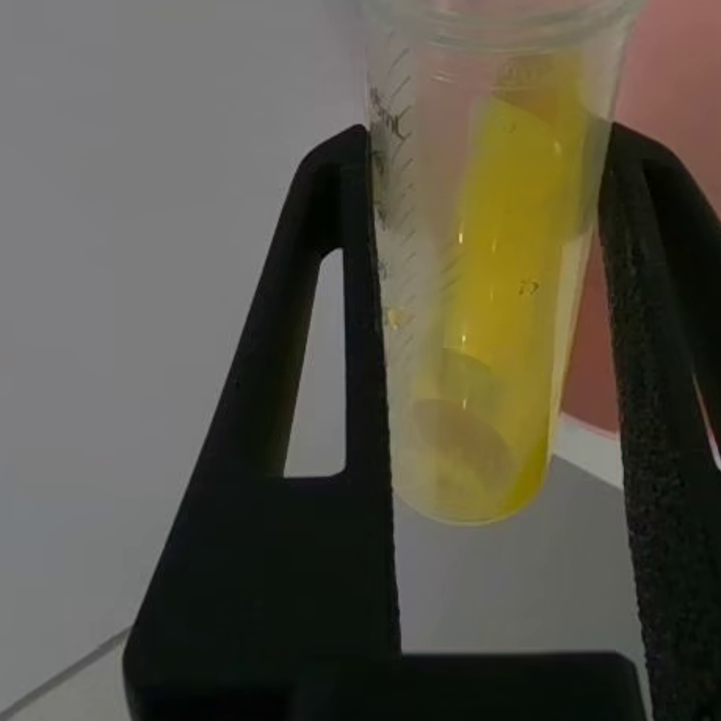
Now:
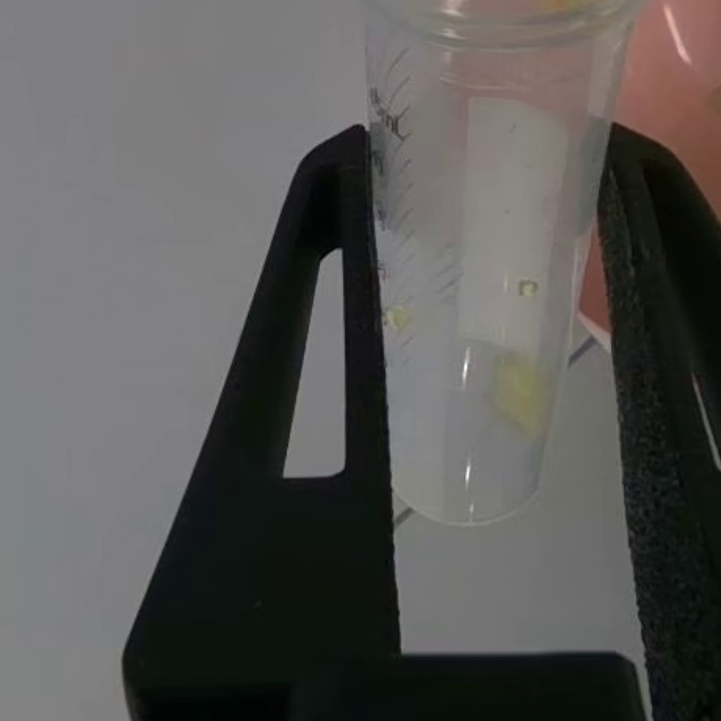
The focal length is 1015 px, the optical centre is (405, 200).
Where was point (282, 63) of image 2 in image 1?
[227, 43]
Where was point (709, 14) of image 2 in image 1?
[643, 68]
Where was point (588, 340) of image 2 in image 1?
hidden
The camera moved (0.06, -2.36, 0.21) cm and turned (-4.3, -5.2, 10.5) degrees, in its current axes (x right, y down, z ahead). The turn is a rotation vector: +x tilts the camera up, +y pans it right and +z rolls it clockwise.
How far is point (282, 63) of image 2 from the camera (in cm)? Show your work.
Match in image 1: (227, 43)
Lens distortion: small
Without the rotation = (227, 43) rotated by (4.3, 5.2, -10.5) degrees = (286, -6)
Shift in y = -6 - 63 = -69 px
Pixels from centre = -6 - 200 = -206 px
Depth = (focal length * move down - pixels from centre * move ahead) / shift = (1015 * (-2.36) - (-206) * 0.21) / (-69) = (-2395.4 - (-43.26)) / (-69) = -2352.14 / (-69) = 34.1 cm
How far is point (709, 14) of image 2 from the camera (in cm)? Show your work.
Match in image 1: (643, 68)
Lens distortion: small
Without the rotation = (643, 68) rotated by (4.3, 5.2, -10.5) degrees = (710, -66)
Shift in y = -66 - 14 = -80 px
Pixels from centre = -66 - 200 = -266 px
Depth = (focal length * move down - pixels from centre * move ahead) / shift = (1015 * (-2.36) - (-266) * 0.21) / (-80) = (-2395.4 - (-55.86)) / (-80) = -2339.54 / (-80) = 29.2 cm
